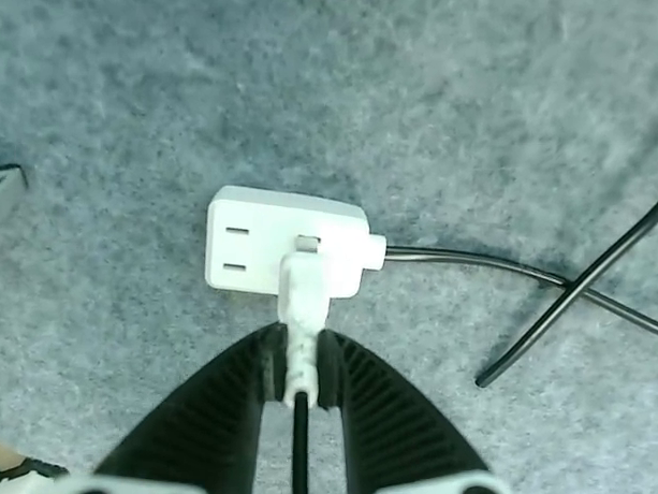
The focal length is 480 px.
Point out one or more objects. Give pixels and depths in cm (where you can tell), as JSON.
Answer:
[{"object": "white two-prong plug", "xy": [303, 301], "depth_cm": 13.3}, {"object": "white outlet block", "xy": [249, 230]}]

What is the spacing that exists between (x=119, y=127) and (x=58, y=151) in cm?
2.3

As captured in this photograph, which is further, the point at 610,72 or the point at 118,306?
the point at 118,306

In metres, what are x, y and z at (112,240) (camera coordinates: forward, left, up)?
(0.177, 0.078, 0.003)

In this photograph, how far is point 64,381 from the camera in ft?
0.697

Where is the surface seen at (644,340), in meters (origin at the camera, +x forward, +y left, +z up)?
(0.193, -0.127, -0.038)

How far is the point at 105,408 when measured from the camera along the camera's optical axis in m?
0.220

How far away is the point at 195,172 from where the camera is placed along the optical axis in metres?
0.164

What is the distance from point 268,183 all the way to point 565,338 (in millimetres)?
132

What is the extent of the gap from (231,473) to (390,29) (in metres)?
0.123

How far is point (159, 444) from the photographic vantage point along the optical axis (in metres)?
0.085

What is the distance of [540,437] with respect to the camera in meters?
0.221

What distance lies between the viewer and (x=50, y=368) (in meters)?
0.209

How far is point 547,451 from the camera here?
226 mm

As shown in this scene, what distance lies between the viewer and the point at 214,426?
0.300ft

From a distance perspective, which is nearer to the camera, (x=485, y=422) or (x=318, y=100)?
(x=318, y=100)

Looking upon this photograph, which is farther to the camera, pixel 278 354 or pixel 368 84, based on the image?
pixel 368 84

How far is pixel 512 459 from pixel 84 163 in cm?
22.1
